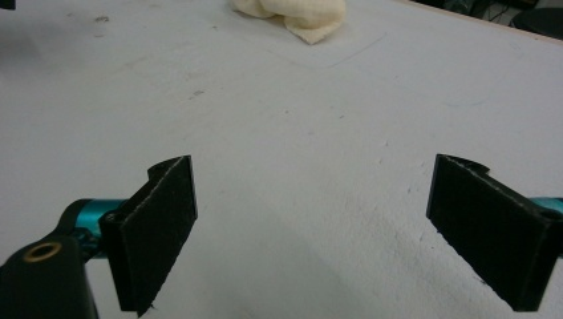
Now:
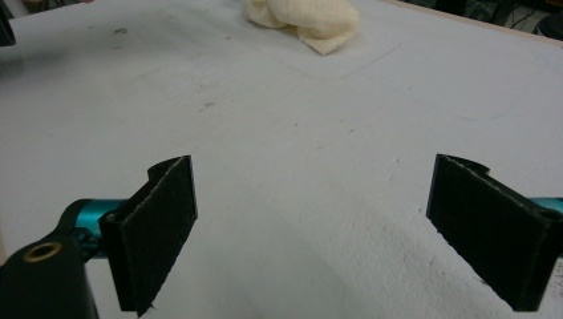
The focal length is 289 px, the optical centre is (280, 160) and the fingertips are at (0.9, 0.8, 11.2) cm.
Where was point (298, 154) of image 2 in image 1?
[289, 140]
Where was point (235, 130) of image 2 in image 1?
[226, 118]
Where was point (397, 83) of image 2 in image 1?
[384, 71]
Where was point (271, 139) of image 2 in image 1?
[262, 125]
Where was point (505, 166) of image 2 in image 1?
[486, 149]
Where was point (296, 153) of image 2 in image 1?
[288, 139]
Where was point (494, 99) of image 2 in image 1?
[476, 86]
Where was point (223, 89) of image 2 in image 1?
[212, 78]
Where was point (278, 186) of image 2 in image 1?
[270, 171]
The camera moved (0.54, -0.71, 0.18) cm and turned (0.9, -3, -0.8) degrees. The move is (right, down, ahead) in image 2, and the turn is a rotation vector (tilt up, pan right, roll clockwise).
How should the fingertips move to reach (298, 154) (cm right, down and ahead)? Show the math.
Match in image 1: (289, 140)
Lens distortion: small
Corrected for the turn = (289, 140) rotated by (-0.9, 3, 0.8) degrees = (304, 145)
Disparity in y = 145 - 154 = -9 px, too small to triangulate
Estimated depth ≈ 20.9 cm
Right of the camera = (x - centre x) · depth / focal length = (298 - 280) · 20.9 / 289 = 1.3 cm
Down from the camera = (y - centre y) · depth / focal length = (154 - 160) · 20.9 / 289 = -0.4 cm
Offset = (right, down, depth) - fingertips = (1.3, -0.4, 20.9) - (0.9, 0.8, 11.2) = (0.4, -1.2, 9.7) cm
Would the fingertips close on that exact spot? no
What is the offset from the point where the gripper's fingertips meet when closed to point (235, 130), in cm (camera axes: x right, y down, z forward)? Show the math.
Match in image 1: (226, 118)
Lens distortion: small
Corrected for the turn = (226, 118) rotated by (-0.9, 3, 0.8) degrees = (242, 122)
Disparity in y = 122 - 130 = -8 px, too small to triangulate
Estimated depth ≈ 22.9 cm
Right of the camera = (x - centre x) · depth / focal length = (235 - 280) · 22.9 / 289 = -3.6 cm
Down from the camera = (y - centre y) · depth / focal length = (130 - 160) · 22.9 / 289 = -2.4 cm
Offset = (right, down, depth) - fingertips = (-3.6, -2.4, 22.9) - (0.9, 0.8, 11.2) = (-4.5, -3.2, 11.7) cm
Would the fingertips close on that exact spot? no
